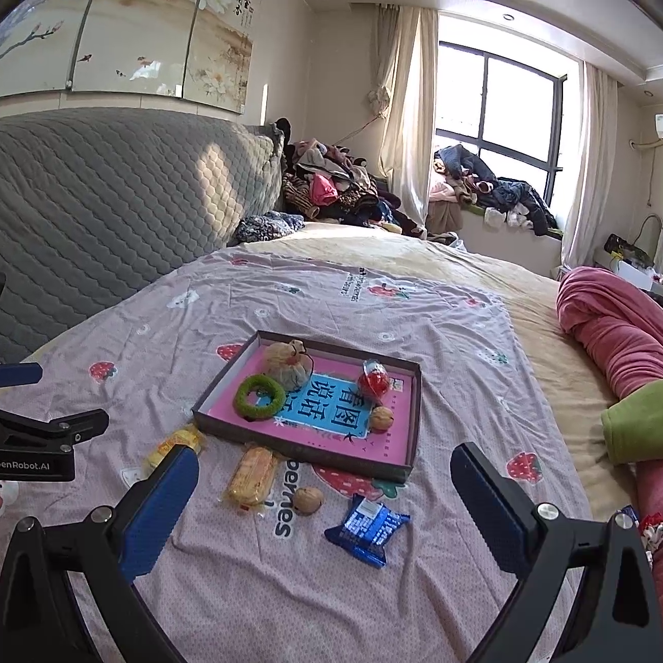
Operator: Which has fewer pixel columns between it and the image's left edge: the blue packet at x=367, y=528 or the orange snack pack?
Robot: the orange snack pack
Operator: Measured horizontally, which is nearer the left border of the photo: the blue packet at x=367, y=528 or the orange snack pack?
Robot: the orange snack pack
